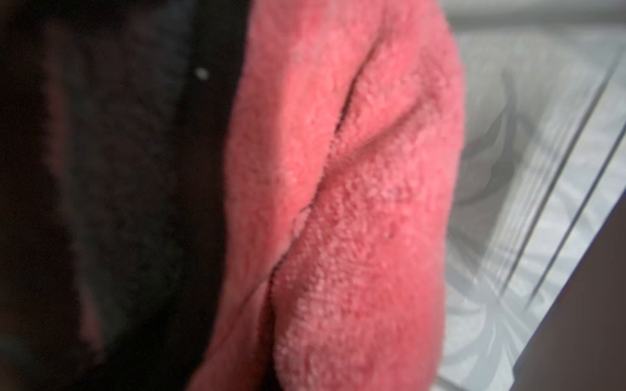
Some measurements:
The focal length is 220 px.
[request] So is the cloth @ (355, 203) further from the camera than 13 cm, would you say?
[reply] no
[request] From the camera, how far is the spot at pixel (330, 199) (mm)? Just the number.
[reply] 69
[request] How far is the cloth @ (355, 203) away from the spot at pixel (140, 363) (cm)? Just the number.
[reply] 8.2
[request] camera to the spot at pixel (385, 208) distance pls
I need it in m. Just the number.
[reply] 0.073
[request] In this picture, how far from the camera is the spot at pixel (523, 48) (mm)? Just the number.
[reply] 309
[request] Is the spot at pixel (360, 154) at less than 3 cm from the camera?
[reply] no
